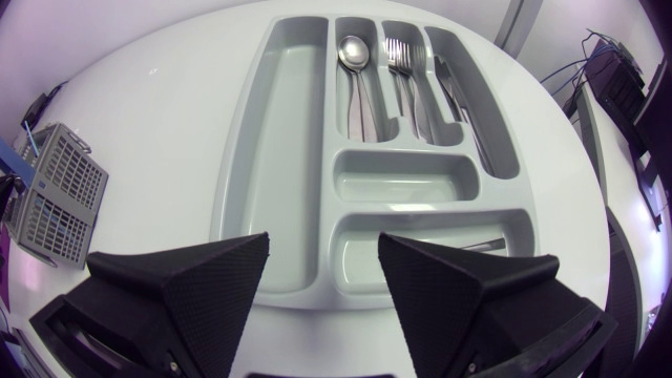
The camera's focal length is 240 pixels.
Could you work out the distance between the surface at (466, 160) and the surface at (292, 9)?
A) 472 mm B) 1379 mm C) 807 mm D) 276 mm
A
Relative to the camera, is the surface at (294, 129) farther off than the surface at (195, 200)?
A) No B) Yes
B
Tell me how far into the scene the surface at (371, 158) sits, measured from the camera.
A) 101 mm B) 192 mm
B
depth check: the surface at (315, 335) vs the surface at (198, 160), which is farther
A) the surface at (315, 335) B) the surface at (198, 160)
B
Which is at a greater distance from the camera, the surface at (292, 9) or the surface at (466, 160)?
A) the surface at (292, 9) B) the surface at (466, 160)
A
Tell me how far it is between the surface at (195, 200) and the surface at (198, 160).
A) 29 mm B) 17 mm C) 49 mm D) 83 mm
C
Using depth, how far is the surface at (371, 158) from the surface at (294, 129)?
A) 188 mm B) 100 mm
B
